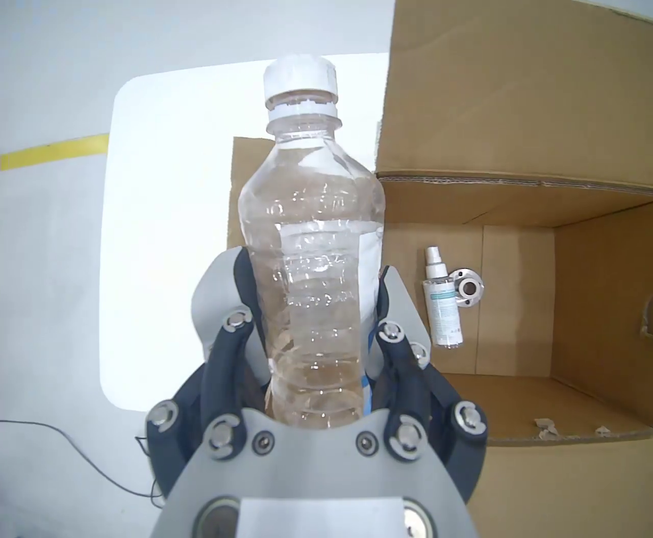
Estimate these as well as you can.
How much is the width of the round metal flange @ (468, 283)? 3.9 centimetres.
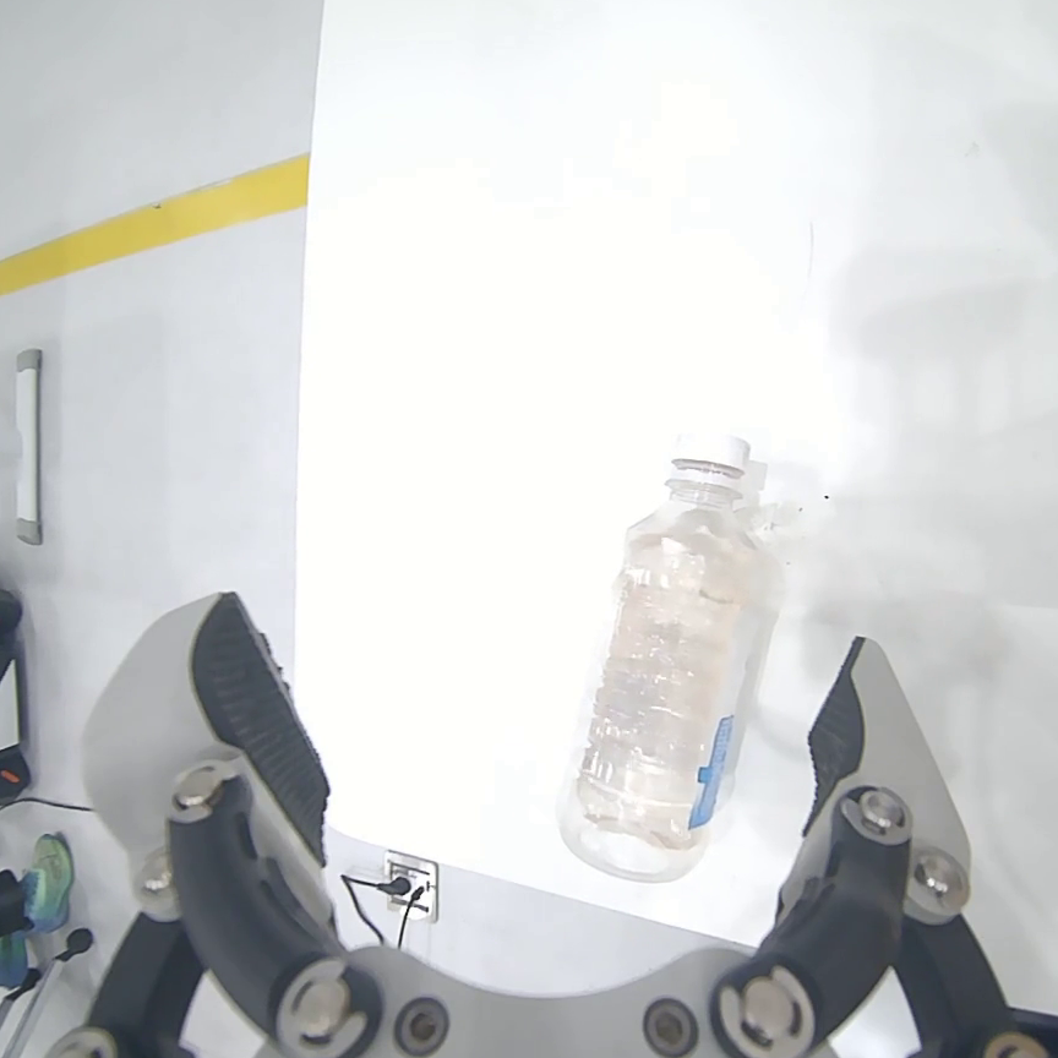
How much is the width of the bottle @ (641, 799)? 6.4 centimetres.
